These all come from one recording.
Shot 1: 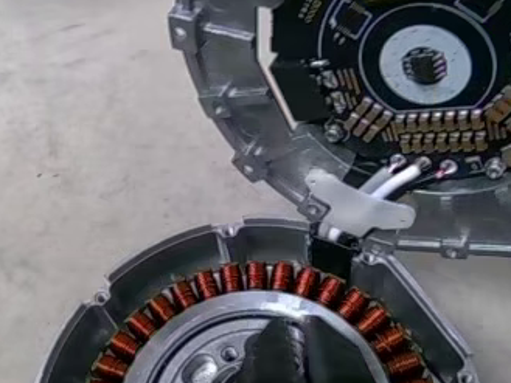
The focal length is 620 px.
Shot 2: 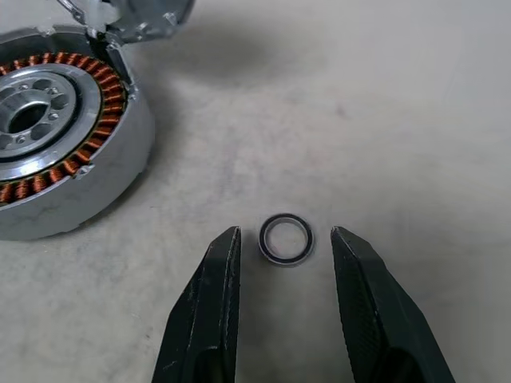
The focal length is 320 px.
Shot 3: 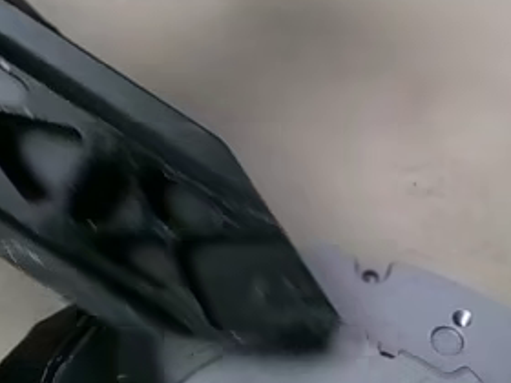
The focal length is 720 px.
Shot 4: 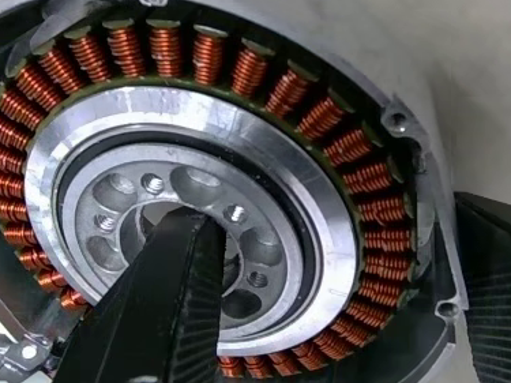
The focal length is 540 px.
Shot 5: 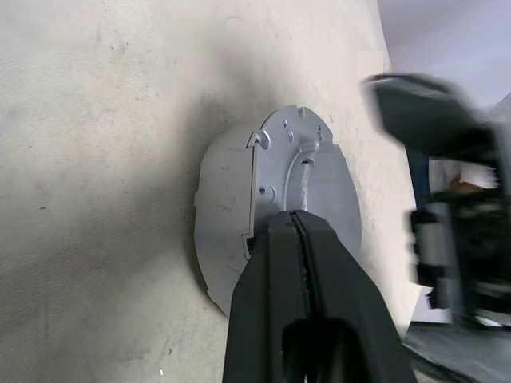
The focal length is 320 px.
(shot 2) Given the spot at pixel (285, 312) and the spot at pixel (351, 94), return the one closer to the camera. The spot at pixel (285, 312)
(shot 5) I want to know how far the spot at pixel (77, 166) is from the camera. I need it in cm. 9.5 centimetres
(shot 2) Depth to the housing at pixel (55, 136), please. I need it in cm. 11.1 centimetres
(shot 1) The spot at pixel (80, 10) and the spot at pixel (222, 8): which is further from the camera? The spot at pixel (80, 10)
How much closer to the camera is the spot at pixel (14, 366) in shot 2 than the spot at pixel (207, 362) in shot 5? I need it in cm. 2.5 centimetres
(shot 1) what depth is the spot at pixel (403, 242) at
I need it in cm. 13.4 centimetres
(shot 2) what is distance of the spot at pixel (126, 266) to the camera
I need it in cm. 11.3 centimetres
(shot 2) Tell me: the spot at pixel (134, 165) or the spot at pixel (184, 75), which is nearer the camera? The spot at pixel (134, 165)
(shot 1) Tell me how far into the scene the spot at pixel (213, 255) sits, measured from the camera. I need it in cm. 14.6 centimetres
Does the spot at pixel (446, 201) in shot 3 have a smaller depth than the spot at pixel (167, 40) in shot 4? No
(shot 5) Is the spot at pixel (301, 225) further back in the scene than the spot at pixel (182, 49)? No
